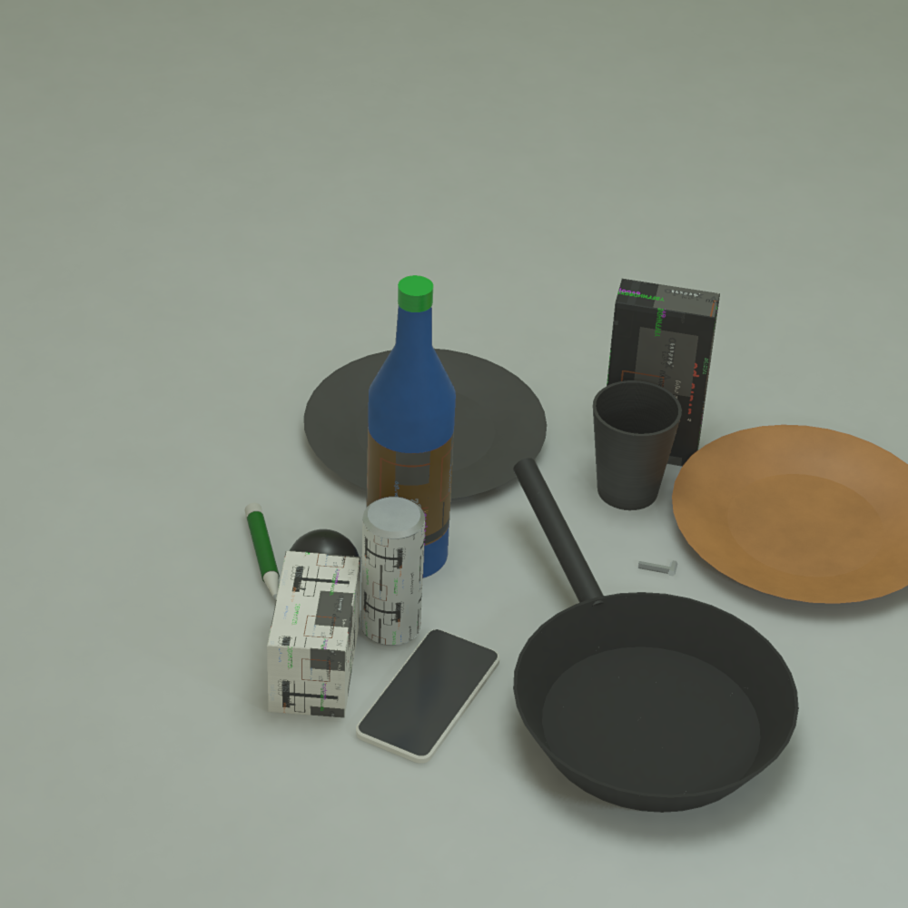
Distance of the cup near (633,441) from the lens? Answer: 6.7ft
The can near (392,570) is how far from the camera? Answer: 6.3ft
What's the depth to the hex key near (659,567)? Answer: 6.7ft
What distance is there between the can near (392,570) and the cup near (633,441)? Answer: 0.9ft
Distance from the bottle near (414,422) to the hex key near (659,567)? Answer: 1.0ft
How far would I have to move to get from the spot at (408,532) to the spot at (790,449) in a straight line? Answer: 1.6ft
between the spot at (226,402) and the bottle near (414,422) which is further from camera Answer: the spot at (226,402)
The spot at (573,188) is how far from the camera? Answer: 8.4ft
